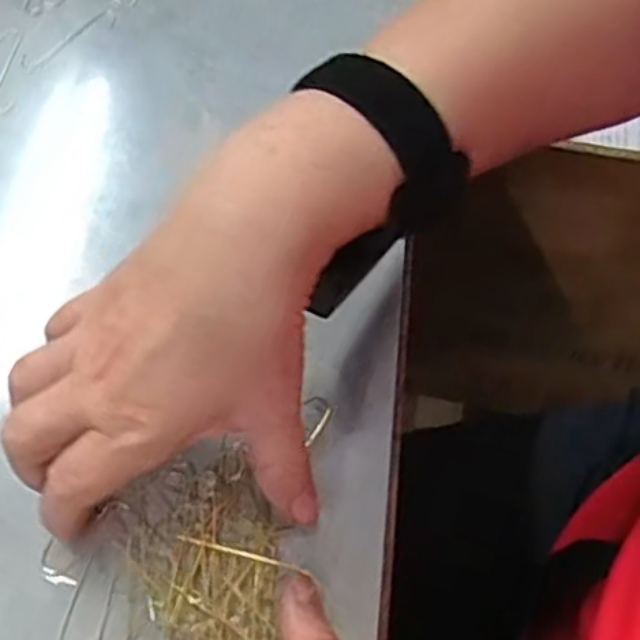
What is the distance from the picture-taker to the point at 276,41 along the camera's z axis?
46.2 cm

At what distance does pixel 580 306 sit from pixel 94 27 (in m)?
0.45

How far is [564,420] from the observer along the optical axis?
0.57m

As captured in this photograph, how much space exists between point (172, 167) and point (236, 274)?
0.598ft

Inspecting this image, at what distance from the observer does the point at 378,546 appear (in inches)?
13.54

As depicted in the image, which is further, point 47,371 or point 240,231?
point 47,371

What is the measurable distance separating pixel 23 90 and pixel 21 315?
14.8 cm

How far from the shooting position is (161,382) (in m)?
0.28

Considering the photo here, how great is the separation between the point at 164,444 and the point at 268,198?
0.09 meters

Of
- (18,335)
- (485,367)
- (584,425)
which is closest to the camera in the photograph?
(18,335)

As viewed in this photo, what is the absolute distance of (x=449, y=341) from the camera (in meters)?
0.82

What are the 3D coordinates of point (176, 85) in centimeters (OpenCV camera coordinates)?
(-8.2, -13.3, 45.6)

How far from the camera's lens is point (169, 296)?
271 millimetres

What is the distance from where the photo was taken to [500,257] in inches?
26.31

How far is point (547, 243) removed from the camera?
2.097 feet

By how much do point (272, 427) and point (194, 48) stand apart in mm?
267

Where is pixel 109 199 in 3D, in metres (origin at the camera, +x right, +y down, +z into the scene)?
(-0.108, -0.061, 0.412)

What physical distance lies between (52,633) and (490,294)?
496mm

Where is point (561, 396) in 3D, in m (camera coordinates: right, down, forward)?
(0.238, 0.073, 0.870)

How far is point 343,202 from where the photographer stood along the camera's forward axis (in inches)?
10.34

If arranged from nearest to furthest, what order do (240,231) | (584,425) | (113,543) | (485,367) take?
(240,231), (113,543), (584,425), (485,367)

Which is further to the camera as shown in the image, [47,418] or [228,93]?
[228,93]

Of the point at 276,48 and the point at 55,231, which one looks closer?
the point at 55,231
